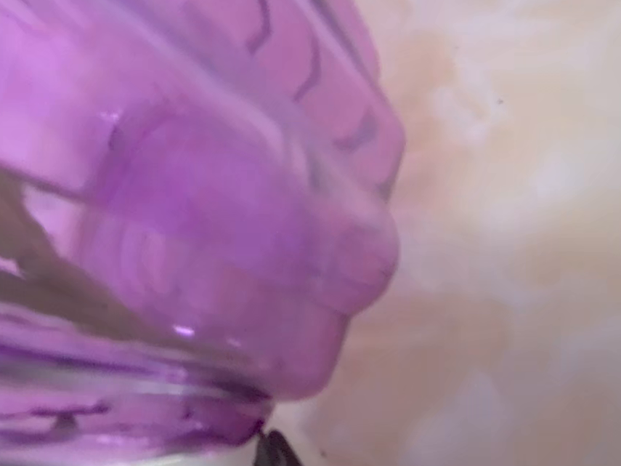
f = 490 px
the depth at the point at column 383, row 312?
0.119 m
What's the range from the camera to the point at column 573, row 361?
0.112 m
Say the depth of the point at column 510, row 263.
0.117 m
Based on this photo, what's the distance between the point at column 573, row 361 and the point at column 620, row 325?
0.010 m
